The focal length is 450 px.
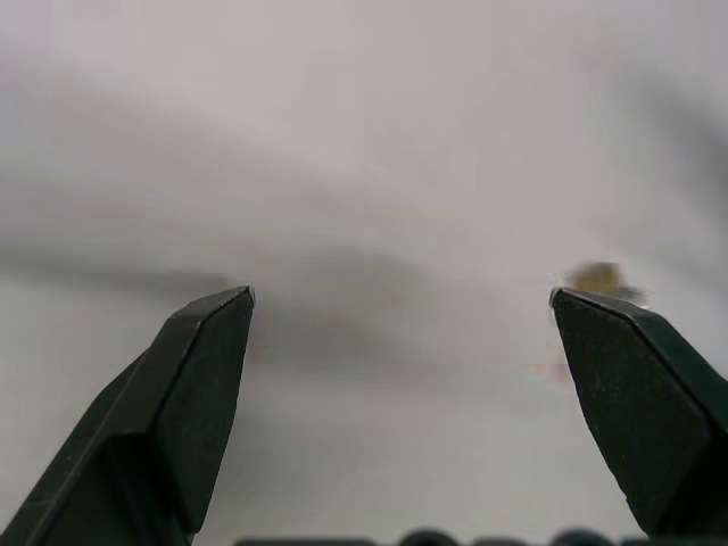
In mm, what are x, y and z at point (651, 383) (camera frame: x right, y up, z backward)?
(44, -17, -69)

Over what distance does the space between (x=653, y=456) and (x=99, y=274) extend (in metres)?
0.12

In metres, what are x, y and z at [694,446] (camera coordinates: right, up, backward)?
(0.045, -0.023, -0.060)

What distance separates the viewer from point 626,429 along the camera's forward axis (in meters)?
0.07

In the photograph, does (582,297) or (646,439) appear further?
(582,297)

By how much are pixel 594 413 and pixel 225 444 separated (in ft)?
0.23

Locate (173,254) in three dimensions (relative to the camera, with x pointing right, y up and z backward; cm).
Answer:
(-4.8, 0.5, -11.3)

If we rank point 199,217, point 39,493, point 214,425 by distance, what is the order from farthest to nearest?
point 199,217, point 214,425, point 39,493

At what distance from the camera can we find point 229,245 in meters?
0.12

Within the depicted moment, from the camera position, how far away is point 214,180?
0.393ft

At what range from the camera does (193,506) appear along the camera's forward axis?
2.63 inches

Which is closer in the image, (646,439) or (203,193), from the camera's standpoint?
(646,439)

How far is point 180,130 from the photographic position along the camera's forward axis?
116mm

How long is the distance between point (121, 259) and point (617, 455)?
11.2 cm

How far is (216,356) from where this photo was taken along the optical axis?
3.06 inches

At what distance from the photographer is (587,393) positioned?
8.7 cm

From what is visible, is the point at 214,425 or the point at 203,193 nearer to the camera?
the point at 214,425

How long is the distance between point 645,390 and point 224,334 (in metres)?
0.07

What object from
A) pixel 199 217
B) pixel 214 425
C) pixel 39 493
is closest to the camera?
pixel 39 493

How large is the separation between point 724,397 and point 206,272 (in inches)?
4.24

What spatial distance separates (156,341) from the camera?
7.0 cm

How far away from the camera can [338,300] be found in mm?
135

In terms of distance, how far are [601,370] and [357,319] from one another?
0.234 feet
